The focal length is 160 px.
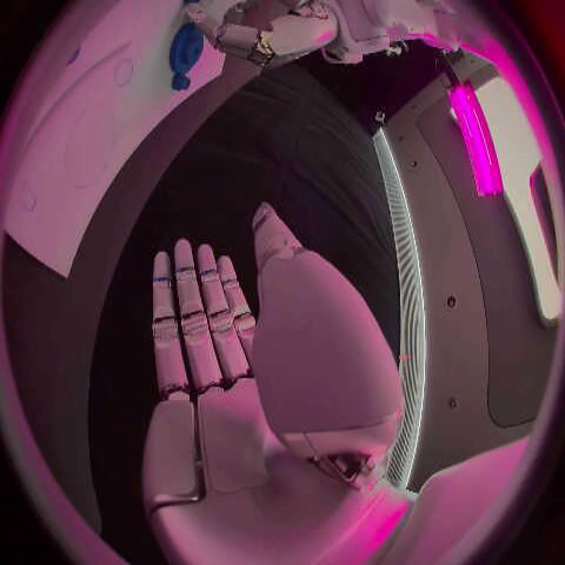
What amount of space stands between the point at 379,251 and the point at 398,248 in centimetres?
46.6

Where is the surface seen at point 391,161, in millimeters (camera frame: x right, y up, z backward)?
(1561, 1329, -1647)

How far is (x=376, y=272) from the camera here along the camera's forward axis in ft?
3.838

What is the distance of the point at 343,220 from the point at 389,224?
0.892 metres

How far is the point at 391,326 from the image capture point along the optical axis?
117.1cm

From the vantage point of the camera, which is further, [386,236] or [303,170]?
[386,236]

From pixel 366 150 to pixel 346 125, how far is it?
0.380 meters

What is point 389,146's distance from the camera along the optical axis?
167.8 cm

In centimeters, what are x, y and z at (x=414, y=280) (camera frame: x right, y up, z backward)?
(136.4, 0.4, -125.6)

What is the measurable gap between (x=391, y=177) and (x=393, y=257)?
0.997 meters

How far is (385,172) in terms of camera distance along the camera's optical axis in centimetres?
173.2

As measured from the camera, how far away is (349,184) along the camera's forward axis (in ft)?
3.999

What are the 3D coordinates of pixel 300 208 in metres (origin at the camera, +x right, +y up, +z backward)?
(0.129, 0.342, -0.901)

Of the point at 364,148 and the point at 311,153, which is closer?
the point at 311,153

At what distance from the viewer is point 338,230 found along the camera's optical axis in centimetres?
102.8

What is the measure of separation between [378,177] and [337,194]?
1129 mm

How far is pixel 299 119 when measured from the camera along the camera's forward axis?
109.8cm

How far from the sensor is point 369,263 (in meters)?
1.139

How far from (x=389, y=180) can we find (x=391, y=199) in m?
0.260

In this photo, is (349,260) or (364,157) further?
(364,157)

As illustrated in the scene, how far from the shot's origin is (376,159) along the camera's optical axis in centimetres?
176.5
